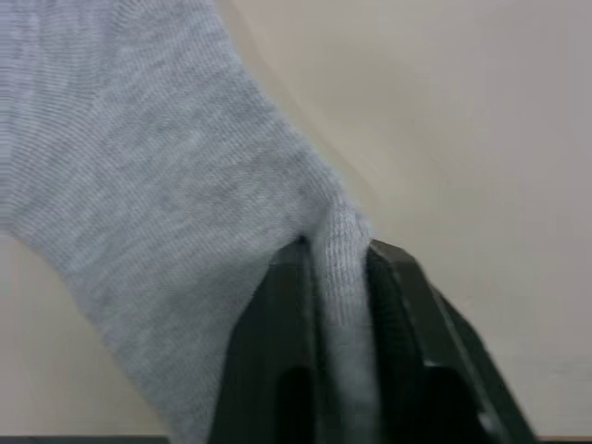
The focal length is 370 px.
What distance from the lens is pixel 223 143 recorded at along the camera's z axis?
0.305 ft

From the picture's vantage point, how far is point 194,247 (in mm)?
91

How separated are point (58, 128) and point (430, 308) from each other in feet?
0.322

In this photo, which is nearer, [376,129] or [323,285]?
[323,285]

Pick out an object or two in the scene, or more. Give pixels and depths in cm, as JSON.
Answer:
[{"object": "socks", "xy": [185, 212], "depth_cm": 9.3}]

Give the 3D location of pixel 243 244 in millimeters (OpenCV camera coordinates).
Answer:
(-13, 6, 90)

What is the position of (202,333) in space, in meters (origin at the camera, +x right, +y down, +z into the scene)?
(-0.022, 0.027, 0.086)

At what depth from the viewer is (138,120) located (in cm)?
9.5

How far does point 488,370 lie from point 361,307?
0.024 meters

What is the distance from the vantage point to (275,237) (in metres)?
0.090

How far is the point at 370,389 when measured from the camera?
67 millimetres

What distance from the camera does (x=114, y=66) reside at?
94mm

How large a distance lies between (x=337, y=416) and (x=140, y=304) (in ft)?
0.176

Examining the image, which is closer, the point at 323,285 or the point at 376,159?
the point at 323,285

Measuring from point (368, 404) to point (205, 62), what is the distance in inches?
3.34

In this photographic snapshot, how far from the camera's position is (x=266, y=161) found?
92 mm

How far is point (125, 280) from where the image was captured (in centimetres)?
9.0
